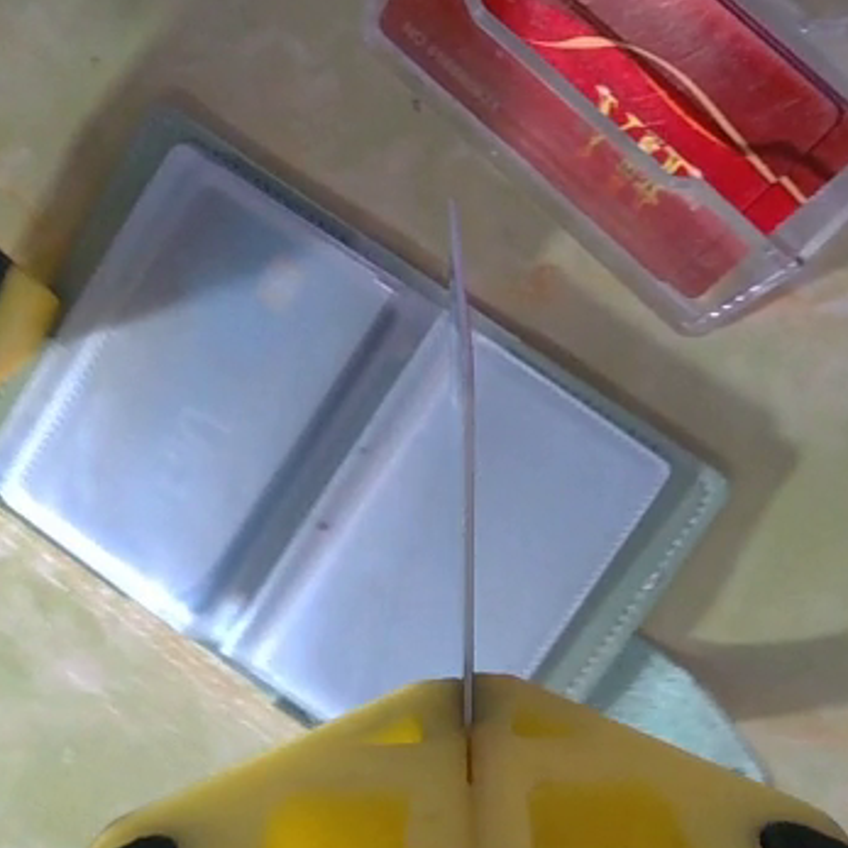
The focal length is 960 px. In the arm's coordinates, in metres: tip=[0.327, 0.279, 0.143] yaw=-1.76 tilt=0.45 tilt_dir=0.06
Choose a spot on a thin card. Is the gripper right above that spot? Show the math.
Thin card: pixel (467, 494)
Where the gripper would land: (528, 517)
Offset right in the image ~ -0.013 m
Offset up in the image ~ 0.006 m
Image right, in the arm's axes = (cos(yaw), sin(yaw)) = (cos(-1.76), sin(-1.76)) = (-0.188, -0.982)
Image up, in the arm's axes = (-sin(yaw), cos(yaw)) = (0.982, -0.188)
Move = offset right * image right + offset up * image up = -0.013 * (-0.188, -0.982) + 0.006 * (0.982, -0.188) = (0.008, 0.012) m
Target = tip + move = (0.327, 0.279) + (0.008, 0.012) = (0.335, 0.291) m
Length of the move = sqrt(0.008**2 + 0.012**2) = 0.014 m
Lined up (within 0.02 m)? 0.014 < 0.02, so yes
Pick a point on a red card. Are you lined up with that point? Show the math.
Red card: pixel (639, 59)
Where the gripper would land: (528, 517)
Offset right in the image ~ 0.024 m
Offset up in the image ~ 0.091 m
Image right, in the arm's axes = (cos(yaw), sin(yaw)) = (cos(-1.76), sin(-1.76)) = (-0.188, -0.982)
Image up, in the arm's axes = (-sin(yaw), cos(yaw)) = (0.982, -0.188)
Move = offset right * image right + offset up * image up = 0.024 * (-0.188, -0.982) + 0.091 * (0.982, -0.188) = (0.085, -0.041) m
Target = tip + move = (0.327, 0.279) + (0.085, -0.041) = (0.412, 0.238) m
Length of the move = sqrt(0.085**2 + (-0.041)**2) = 0.094 m
Lined up (within 0.02 m)? 0.094 >= 0.02, so no
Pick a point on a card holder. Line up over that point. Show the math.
Card holder: pixel (235, 426)
Where the gripper would land: (528, 517)
Offset right in the image ~ -0.066 m
Offset up in the image ~ 0.022 m
Image right, in the arm's axes = (cos(yaw), sin(yaw)) = (cos(-1.76), sin(-1.76)) = (-0.188, -0.982)
Image up, in the arm's axes = (-sin(yaw), cos(yaw)) = (0.982, -0.188)
Move = offset right * image right + offset up * image up = -0.066 * (-0.188, -0.982) + 0.022 * (0.982, -0.188) = (0.034, 0.061) m
Target = tip + move = (0.327, 0.279) + (0.034, 0.061) = (0.361, 0.340) m
Length of the move = sqrt(0.034**2 + 0.061**2) = 0.070 m
Lined up before the move (within 0.02 m)? 0.070 >= 0.02, so no
